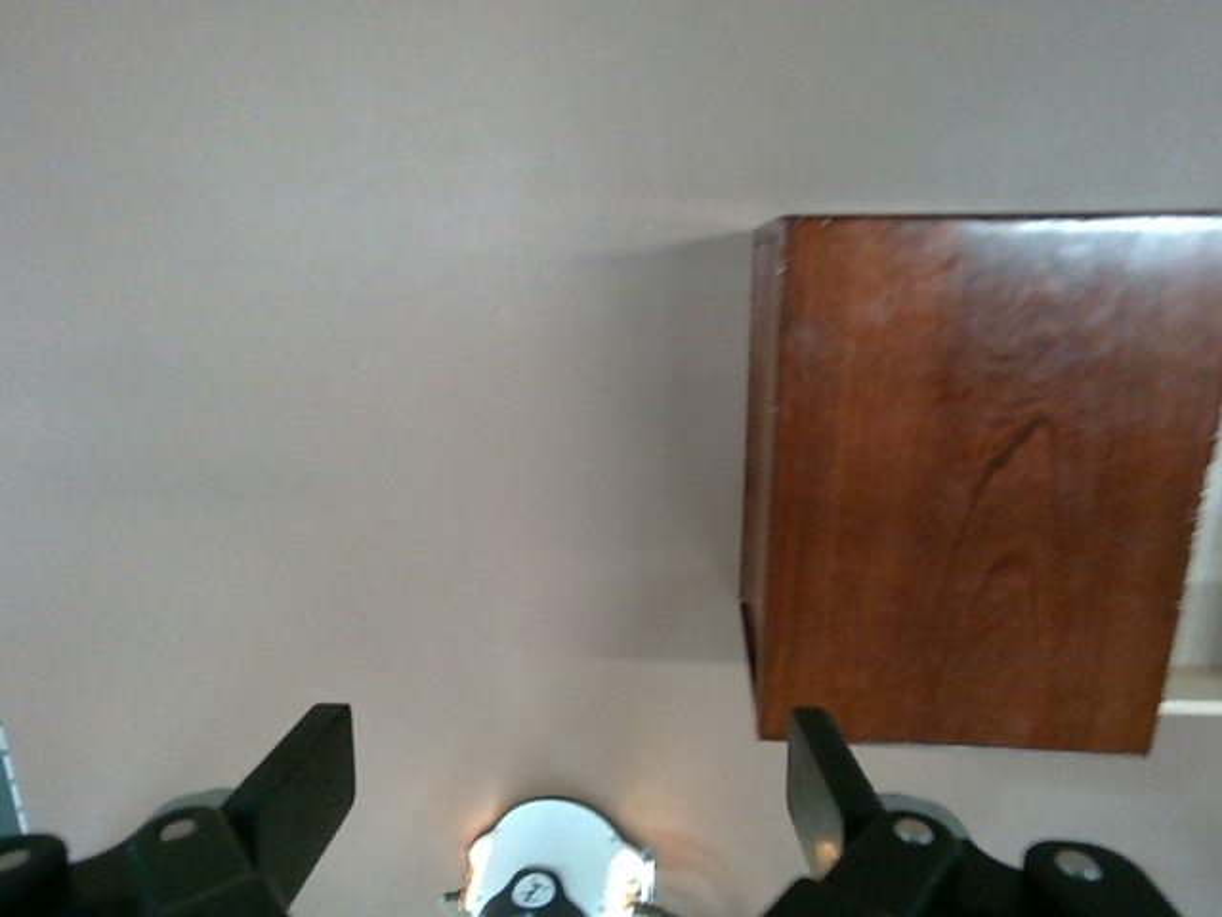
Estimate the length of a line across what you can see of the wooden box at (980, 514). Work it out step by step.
True size ≈ 33.6 cm
Edges: (972, 743), (991, 218)
Size in pixels = sqrt((991 - 972)^2 + (743 - 218)^2) = 525 px
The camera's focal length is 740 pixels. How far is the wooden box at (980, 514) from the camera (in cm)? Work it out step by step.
Distance = focal length * true size / size in pixels = 740 * 33.6 / 525 = 47.4 cm
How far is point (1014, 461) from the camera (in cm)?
44.3
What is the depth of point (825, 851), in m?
0.126
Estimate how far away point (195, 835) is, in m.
0.103
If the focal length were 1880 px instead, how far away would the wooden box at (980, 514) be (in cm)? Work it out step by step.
Distance = focal length * true size / size in pixels = 1880 * 33.6 / 525 = 120.3 cm
